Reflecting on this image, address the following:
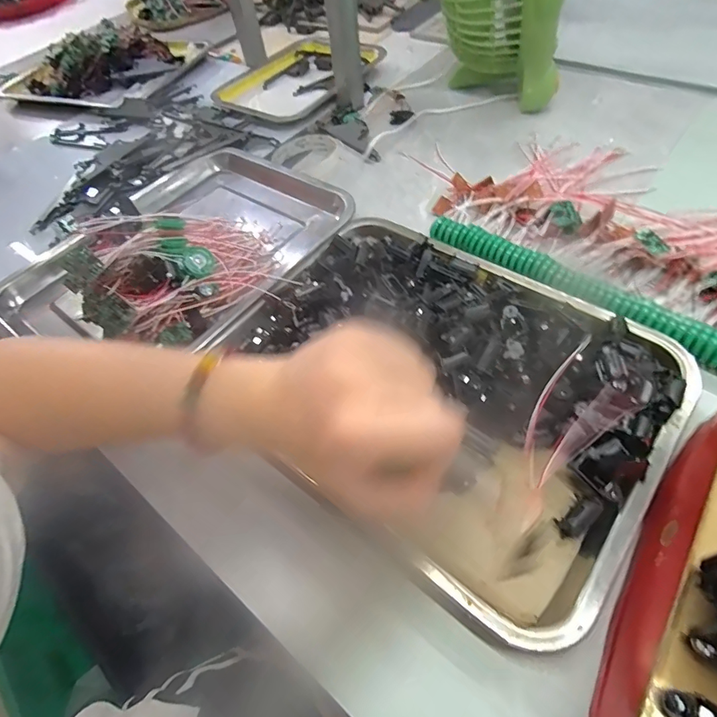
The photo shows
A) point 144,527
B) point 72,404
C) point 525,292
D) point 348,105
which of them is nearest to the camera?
point 72,404

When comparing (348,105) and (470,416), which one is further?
(348,105)

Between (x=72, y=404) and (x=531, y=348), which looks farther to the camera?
(x=531, y=348)

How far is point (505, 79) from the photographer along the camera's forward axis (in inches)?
24.30

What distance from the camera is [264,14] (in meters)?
0.926

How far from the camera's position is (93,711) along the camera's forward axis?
0.398 meters

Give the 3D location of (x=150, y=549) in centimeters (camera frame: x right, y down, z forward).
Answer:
(-34.4, 31.7, 72.8)

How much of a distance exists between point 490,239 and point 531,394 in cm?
19.0

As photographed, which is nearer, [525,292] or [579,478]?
[579,478]

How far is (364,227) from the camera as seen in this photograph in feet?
1.565

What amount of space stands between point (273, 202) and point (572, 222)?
33.5 cm

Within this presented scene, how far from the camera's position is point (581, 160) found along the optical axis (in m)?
0.525

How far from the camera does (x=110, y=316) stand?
0.406m

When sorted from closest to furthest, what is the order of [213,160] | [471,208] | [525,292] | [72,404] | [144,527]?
1. [72,404]
2. [525,292]
3. [471,208]
4. [213,160]
5. [144,527]

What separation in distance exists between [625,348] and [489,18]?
445 mm

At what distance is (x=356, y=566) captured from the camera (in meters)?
0.334

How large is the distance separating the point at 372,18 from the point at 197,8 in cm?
41.0

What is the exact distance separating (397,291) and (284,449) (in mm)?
221

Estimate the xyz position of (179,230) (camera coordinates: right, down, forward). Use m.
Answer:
(-0.176, -0.125, 0.432)

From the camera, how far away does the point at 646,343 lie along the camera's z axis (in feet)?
1.146

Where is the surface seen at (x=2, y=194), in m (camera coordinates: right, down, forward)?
(-0.540, -0.249, 0.666)

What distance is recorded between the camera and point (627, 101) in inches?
23.54

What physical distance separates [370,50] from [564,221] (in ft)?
1.668
